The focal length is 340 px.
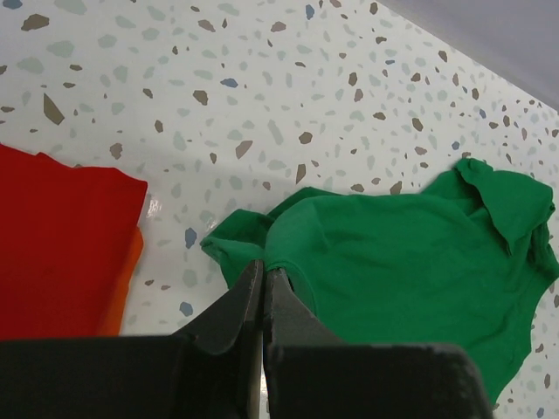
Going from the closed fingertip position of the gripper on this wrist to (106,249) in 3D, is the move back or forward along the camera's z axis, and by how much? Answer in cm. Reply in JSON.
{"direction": "forward", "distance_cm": 14.0}

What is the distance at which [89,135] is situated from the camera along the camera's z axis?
340 mm

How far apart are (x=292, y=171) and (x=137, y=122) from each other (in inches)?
6.97

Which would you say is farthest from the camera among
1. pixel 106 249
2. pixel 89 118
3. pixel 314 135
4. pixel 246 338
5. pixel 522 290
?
pixel 522 290

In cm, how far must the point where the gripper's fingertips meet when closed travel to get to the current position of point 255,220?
21.8

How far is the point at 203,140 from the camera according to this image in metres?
0.376

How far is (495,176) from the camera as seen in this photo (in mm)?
483

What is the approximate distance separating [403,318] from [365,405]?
1.429 feet

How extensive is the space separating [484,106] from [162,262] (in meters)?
0.515

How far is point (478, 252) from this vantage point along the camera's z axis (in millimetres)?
479

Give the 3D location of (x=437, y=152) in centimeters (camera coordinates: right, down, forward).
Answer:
(21.6, -8.5, 48.1)

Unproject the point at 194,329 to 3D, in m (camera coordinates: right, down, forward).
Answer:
(-0.021, 0.027, 0.077)

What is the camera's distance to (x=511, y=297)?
486 mm

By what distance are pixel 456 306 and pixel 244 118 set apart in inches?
14.55

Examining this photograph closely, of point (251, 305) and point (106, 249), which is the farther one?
point (106, 249)

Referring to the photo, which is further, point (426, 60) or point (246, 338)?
point (426, 60)

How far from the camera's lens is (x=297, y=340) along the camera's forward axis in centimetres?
7.0

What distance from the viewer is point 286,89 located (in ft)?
1.366

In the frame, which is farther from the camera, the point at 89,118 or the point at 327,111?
the point at 327,111

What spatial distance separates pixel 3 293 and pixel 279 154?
28.6 centimetres

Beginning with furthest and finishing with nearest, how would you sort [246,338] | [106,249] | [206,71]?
1. [206,71]
2. [106,249]
3. [246,338]

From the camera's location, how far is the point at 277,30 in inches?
16.65

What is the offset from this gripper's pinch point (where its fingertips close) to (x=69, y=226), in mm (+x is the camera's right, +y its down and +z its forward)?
(-167, -13, 126)

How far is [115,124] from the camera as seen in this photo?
1.146 ft

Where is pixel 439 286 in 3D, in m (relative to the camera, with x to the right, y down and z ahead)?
(0.205, 0.099, 0.450)

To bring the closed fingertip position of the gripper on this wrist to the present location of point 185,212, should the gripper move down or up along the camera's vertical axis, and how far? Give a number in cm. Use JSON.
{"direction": "up", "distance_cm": 2.4}
